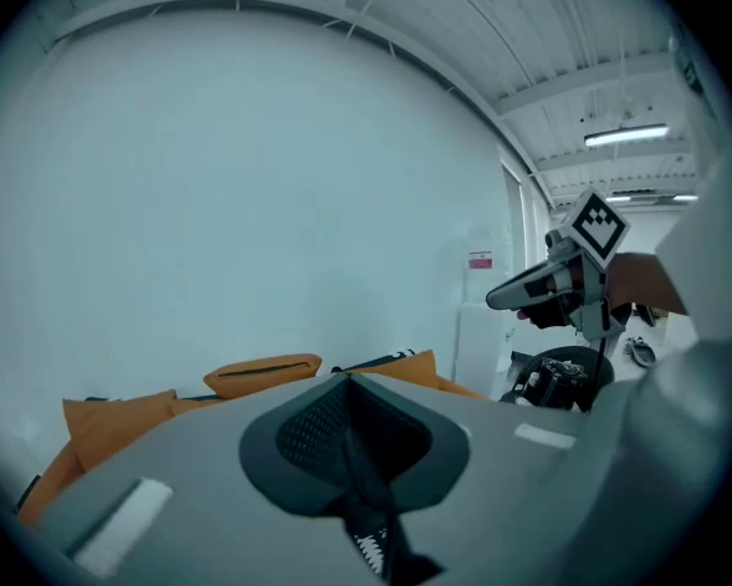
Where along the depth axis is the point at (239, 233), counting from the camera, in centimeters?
53.5 cm.
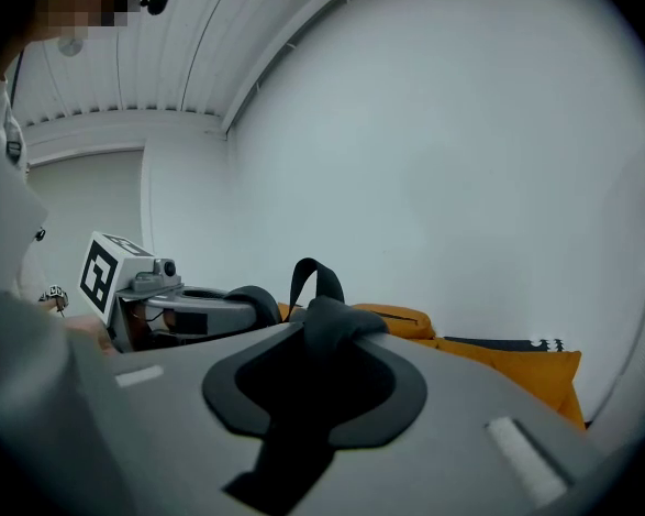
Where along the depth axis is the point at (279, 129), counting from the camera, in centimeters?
101.5 cm.
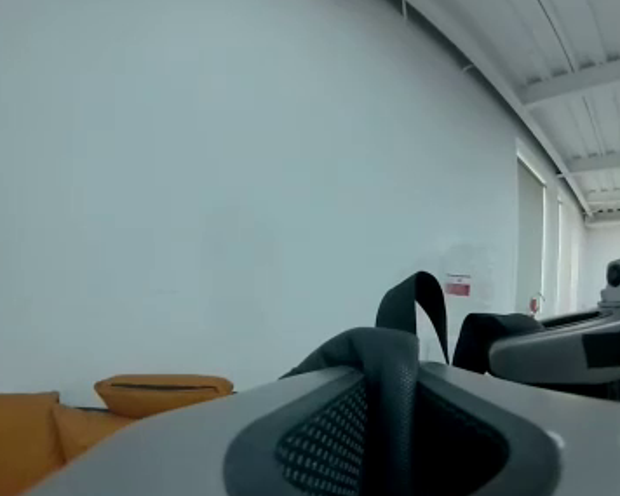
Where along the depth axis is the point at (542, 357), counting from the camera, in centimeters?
11.1 cm.
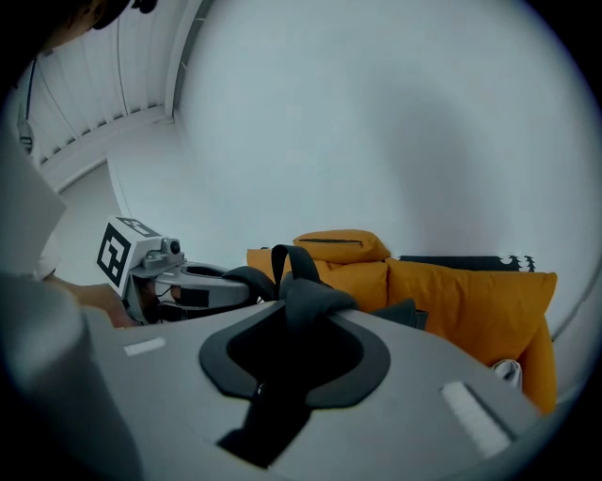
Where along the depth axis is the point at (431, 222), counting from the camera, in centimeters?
34.8 cm.
